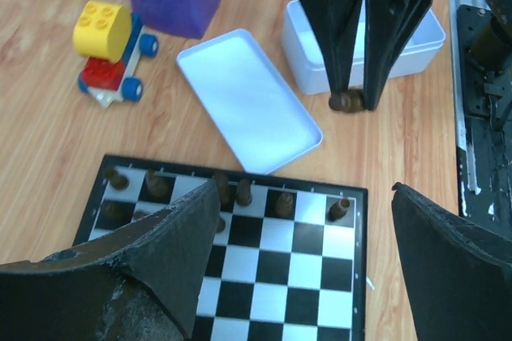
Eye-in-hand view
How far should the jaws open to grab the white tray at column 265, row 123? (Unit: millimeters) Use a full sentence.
Edge to edge, the white tray at column 265, row 123 spans 101 mm.
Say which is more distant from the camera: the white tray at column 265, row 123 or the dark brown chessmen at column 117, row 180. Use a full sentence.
As for the white tray at column 265, row 123 and the dark brown chessmen at column 117, row 180, the farther away is the white tray.
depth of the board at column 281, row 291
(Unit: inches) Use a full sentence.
The depth of the board at column 281, row 291 is 13.1 in.
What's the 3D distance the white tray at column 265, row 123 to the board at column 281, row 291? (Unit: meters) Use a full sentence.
Going straight from the white tray at column 265, row 123 to the board at column 281, row 291 covers 0.188 m.
